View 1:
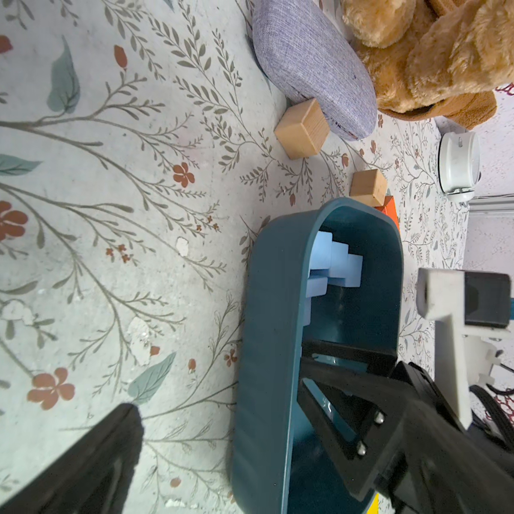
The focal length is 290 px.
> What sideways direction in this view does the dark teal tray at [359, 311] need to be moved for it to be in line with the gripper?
left
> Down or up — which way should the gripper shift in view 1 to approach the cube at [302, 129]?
up
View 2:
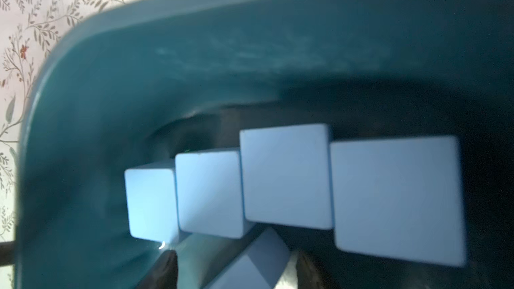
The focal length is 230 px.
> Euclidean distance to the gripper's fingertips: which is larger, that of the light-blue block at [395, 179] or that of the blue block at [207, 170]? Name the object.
light-blue block
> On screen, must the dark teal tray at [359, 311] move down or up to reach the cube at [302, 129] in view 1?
up
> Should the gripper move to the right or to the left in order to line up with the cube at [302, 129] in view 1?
right
